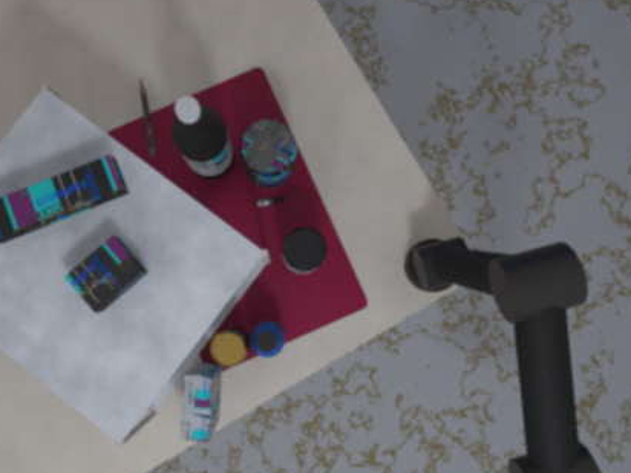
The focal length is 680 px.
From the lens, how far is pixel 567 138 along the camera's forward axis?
1796mm

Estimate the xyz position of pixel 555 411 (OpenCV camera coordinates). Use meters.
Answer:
(0.233, 0.170, 0.678)

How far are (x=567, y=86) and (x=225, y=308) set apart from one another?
1184 mm

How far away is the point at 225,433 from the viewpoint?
5.529 feet

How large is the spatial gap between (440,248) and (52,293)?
552 mm

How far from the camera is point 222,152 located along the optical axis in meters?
0.983

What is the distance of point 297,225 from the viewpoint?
3.690 feet

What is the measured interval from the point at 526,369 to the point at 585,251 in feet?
3.905

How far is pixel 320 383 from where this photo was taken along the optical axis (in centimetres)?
170.8

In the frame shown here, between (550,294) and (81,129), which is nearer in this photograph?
(550,294)

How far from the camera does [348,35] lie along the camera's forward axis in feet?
5.879

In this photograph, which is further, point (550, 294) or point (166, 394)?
point (166, 394)

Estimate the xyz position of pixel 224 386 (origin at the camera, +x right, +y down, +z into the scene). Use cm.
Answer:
(-14.9, 24.4, 109.6)

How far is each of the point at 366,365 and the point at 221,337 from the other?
0.813 metres

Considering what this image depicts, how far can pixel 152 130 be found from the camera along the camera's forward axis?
3.674 ft

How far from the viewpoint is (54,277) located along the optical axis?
0.870m
